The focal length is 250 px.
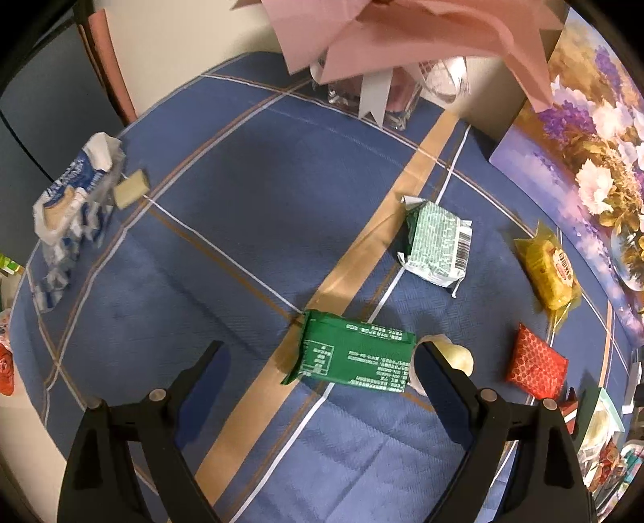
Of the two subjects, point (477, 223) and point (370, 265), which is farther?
point (477, 223)

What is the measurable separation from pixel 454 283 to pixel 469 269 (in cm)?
3.9

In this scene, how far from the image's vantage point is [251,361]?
6.39 inches

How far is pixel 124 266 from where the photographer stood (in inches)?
7.00

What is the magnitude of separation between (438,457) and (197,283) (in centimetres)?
24.1

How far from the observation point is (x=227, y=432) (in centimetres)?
14.3

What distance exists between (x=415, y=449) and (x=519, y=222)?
27.3 centimetres

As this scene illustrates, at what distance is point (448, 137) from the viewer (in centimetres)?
26.3

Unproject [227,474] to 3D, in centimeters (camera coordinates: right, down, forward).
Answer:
(-7.0, 14.9, 13.0)

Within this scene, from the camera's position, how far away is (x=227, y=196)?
0.678 feet

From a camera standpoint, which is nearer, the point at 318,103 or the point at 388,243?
the point at 388,243

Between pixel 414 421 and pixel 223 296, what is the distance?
174 millimetres

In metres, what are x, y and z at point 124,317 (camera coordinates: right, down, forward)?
(-0.171, 0.036, 0.163)

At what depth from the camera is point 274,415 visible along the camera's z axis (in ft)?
0.49

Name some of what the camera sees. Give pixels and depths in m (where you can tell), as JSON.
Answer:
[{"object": "pale green pack", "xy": [437, 243], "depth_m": 0.175}, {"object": "cream wrapped pastry", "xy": [455, 356], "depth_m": 0.137}, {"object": "yellow pack", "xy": [550, 274]}, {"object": "bouquet vase", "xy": [395, 101], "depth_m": 0.231}, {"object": "dark green snack pack", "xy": [354, 362], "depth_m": 0.144}, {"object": "blue-white bag", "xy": [69, 209]}]

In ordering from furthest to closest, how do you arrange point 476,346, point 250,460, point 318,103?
point 318,103 > point 476,346 > point 250,460

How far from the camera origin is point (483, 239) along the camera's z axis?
0.21 m

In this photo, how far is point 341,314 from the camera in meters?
0.18
